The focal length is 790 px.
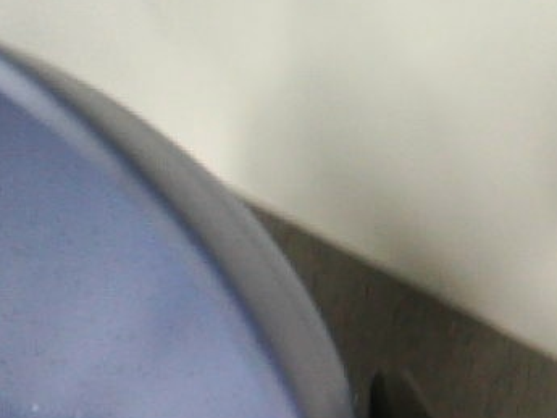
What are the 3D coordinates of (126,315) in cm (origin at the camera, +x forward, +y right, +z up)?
(13.6, -2.5, -1.8)

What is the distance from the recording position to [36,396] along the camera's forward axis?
0.473 ft

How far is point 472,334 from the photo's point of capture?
1.241ft

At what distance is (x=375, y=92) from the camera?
0.34m

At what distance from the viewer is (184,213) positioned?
0.08 m

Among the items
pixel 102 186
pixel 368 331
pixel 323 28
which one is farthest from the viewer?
pixel 368 331

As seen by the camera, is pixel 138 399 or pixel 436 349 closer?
pixel 138 399

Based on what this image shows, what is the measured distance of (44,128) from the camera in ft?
0.40

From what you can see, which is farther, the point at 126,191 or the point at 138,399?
the point at 138,399

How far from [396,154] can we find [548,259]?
0.266ft

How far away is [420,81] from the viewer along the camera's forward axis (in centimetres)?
31.6

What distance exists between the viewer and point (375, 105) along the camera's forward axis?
1.120ft

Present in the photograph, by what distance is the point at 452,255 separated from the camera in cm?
37.2

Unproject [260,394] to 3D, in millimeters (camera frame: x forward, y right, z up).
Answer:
(128, -3, -30)

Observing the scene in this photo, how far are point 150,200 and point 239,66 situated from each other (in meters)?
0.31

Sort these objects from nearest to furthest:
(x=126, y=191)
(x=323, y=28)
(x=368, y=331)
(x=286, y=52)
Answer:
1. (x=126, y=191)
2. (x=323, y=28)
3. (x=286, y=52)
4. (x=368, y=331)

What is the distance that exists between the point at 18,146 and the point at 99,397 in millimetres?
46

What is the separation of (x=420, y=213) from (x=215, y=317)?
0.825 feet

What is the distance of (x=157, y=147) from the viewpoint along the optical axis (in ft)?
0.30

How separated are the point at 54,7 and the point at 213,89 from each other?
11.2cm

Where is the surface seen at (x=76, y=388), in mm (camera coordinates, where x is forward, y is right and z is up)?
(142, -35, -31)

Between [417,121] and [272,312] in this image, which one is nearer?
[272,312]
